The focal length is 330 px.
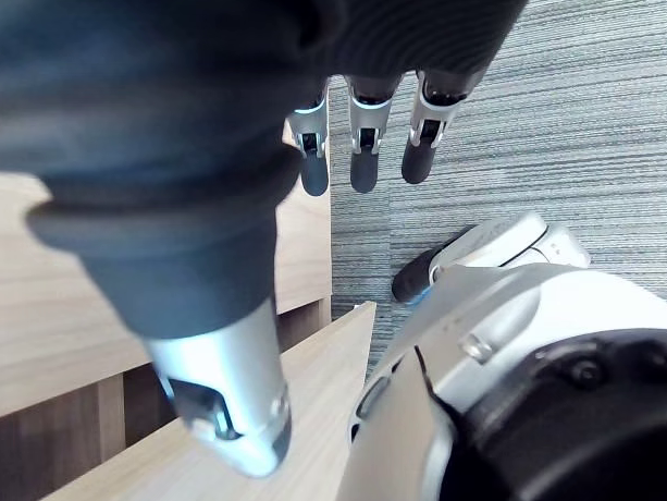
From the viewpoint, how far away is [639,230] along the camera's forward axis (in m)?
0.501

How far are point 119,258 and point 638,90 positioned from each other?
0.704 m

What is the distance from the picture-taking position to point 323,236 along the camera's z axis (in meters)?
0.624

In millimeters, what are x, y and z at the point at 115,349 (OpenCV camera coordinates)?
(-150, 68, 222)

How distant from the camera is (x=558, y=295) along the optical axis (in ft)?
0.270

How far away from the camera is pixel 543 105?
0.538 meters

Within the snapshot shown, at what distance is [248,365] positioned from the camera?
0.201ft

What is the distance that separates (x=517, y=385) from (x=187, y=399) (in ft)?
0.228

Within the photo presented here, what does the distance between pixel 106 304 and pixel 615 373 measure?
26.4 cm

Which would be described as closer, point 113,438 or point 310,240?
point 113,438

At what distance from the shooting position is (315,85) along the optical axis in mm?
62

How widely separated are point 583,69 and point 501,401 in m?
0.647

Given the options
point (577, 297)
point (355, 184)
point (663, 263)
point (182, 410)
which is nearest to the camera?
point (182, 410)

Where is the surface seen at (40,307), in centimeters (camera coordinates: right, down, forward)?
(-18.4, 3.6, 20.1)

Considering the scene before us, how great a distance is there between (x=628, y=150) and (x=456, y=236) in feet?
0.891

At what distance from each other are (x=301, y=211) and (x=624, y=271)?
504 millimetres

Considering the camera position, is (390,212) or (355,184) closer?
(355,184)

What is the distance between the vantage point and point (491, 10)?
61mm

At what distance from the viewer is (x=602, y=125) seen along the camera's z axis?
0.515 m

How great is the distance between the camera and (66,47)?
3.5 cm

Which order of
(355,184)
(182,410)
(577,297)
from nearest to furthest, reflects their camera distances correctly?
1. (182,410)
2. (577,297)
3. (355,184)

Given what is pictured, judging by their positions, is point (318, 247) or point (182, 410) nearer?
point (182, 410)

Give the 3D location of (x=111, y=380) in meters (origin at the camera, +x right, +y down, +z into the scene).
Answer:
(-0.147, 0.086, 0.213)
